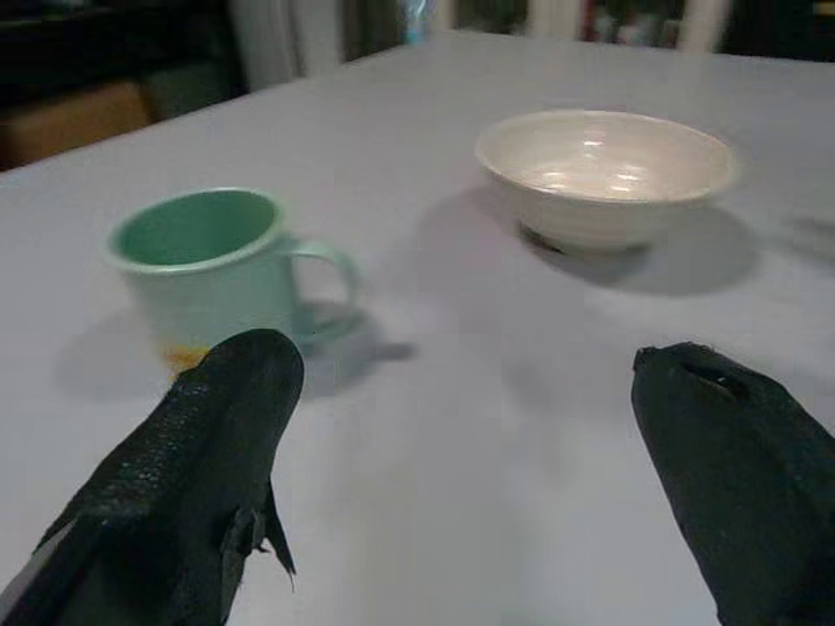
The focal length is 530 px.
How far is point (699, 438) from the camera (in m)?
0.080
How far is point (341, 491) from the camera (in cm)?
21.2
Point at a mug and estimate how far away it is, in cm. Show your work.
Location: (210, 279)
Endpoints: (133, 293), (338, 250)
Size in pixels = sqrt((338 - 133)^2 + (293 - 250)^2) = 209 px
True size ≈ 8.8 cm
Distance from the camera = focal length * true size / size in pixels = 530 * 8.8 / 209 = 22.3 cm
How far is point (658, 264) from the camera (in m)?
0.327
